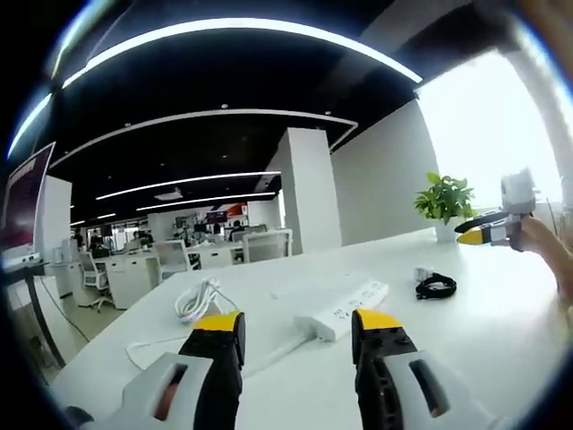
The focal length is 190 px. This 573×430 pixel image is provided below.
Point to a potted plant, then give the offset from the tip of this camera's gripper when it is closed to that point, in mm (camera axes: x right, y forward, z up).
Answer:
(446, 202), offset (729, 567, 168)

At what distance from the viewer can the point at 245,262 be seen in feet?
5.240

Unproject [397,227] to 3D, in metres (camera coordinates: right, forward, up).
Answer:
(1.594, 2.662, -0.025)

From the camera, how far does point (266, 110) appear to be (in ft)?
7.906

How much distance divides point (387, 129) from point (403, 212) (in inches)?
53.26

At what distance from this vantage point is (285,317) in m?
0.343

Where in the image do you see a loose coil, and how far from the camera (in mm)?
[198,301], 354 mm

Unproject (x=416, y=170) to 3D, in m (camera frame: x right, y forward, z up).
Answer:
(1.702, 2.173, 0.780)

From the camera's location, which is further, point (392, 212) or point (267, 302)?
point (392, 212)

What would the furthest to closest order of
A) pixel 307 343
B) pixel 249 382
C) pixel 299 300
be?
pixel 299 300
pixel 307 343
pixel 249 382

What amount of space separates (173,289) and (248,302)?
13.51 inches

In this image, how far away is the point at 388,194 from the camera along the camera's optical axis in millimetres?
2744

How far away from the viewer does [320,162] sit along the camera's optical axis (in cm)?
306.4

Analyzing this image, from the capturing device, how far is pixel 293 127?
9.562 feet

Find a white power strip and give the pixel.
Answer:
[345,308]

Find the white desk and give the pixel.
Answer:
(502, 331)

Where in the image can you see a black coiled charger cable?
(436,286)

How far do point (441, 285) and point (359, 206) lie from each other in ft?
10.733

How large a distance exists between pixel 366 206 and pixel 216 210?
3877 mm

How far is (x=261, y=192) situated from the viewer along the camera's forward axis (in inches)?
208.45

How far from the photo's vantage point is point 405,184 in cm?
240.0
